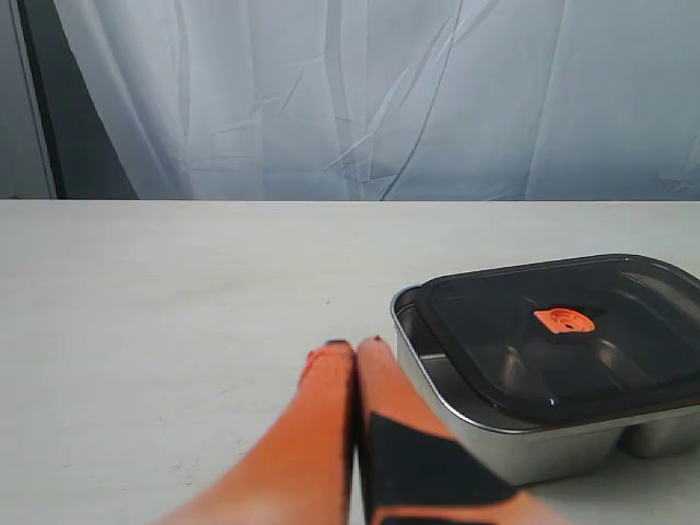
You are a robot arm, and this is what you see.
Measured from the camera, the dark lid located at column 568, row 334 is 13.5 in away.
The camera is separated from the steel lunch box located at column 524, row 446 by 11.7 in.
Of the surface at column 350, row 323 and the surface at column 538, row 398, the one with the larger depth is the surface at column 350, row 323.
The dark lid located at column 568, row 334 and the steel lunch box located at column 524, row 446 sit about 3.3 in from each other.
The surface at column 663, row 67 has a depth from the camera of 27.7 in.
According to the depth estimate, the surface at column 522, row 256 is 22.5 in from the camera.
